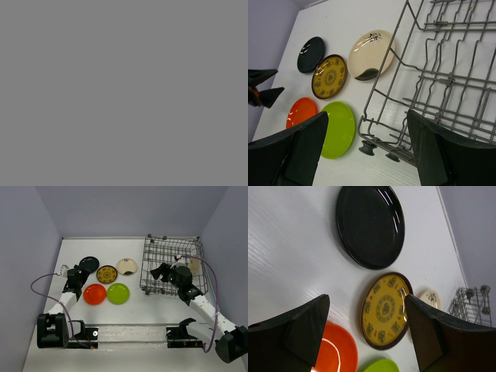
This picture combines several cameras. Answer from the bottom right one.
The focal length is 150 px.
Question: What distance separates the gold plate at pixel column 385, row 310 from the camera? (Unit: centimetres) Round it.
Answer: 30 cm

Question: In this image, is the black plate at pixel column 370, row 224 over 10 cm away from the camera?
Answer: Yes

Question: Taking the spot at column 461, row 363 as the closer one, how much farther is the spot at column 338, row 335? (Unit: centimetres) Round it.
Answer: 16 cm

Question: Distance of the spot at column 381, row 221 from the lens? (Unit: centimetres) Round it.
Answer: 26 cm

